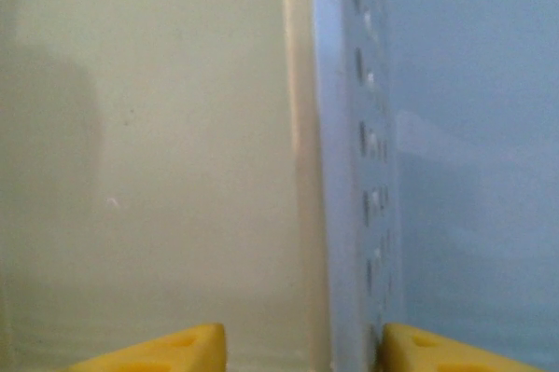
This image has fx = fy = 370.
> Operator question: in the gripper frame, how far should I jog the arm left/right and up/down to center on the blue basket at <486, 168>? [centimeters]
Go 6.8 cm to the right and 2.5 cm up.
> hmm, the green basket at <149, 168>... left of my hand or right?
Left, judging by the image.
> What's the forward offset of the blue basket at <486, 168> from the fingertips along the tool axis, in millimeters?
Close to 58 mm.
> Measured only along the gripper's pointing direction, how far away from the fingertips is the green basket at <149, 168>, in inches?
The green basket at <149, 168>: 3.6 in.
